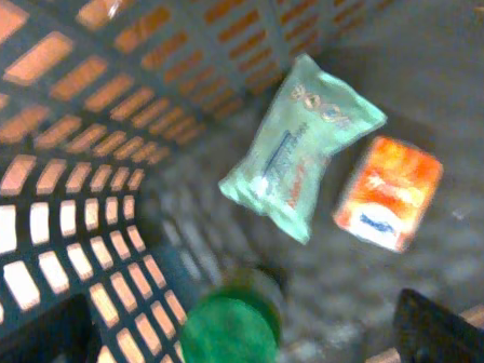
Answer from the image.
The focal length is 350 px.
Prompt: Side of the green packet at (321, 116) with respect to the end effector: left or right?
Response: right

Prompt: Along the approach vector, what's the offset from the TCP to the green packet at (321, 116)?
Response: 17.2 cm

